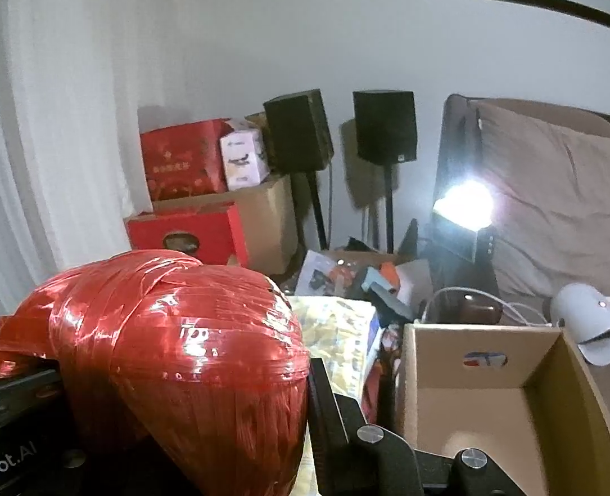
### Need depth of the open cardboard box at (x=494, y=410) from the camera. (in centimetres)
approx. 37.7 centimetres

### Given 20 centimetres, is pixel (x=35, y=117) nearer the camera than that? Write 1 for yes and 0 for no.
0

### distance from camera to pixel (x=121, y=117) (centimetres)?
approx. 83.5 centimetres

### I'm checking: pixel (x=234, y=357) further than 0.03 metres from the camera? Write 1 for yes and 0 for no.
1

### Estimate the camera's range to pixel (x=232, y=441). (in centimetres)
approx. 7.0 centimetres

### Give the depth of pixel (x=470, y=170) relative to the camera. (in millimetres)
approx. 926 millimetres

